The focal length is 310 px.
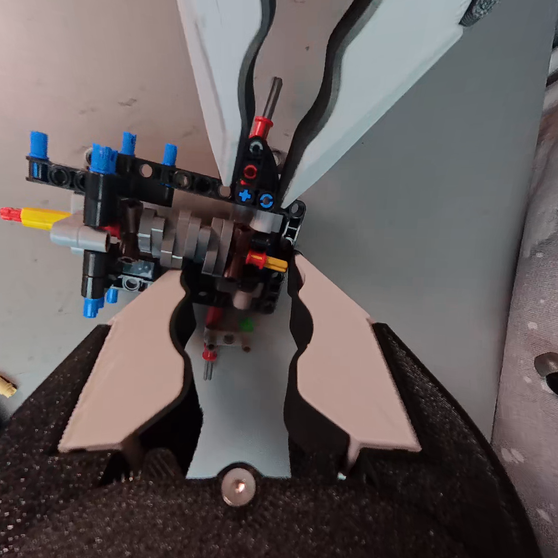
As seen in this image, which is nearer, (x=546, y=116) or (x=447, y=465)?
(x=447, y=465)

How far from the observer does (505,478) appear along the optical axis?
2.38 inches

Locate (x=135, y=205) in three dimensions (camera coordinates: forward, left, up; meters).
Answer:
(0.105, 0.052, 0.026)

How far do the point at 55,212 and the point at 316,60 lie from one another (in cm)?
13.4

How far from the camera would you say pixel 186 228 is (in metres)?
0.109

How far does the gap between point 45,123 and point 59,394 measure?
129 millimetres

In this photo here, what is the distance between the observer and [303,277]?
0.119 metres

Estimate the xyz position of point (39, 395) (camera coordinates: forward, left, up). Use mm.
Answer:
(64, 56, -27)

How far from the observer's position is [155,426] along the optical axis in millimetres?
61

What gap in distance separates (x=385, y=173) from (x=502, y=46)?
8.3 cm

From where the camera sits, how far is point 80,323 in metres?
0.142

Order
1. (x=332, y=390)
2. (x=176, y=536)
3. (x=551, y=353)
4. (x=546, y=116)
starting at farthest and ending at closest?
(x=546, y=116) > (x=551, y=353) > (x=332, y=390) > (x=176, y=536)

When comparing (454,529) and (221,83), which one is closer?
(454,529)

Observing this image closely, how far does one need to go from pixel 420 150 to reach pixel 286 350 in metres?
0.124

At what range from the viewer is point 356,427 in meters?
0.066

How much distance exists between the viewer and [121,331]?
8.5cm

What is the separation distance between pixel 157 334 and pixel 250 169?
65 mm

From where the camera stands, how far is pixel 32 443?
0.055m

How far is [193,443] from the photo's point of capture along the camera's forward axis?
15.6 cm

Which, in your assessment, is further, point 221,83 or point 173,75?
point 173,75

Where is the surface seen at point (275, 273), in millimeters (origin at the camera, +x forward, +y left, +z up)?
(138, 3, 2)

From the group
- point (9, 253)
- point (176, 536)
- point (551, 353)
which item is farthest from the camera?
point (551, 353)

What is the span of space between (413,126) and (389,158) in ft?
0.064
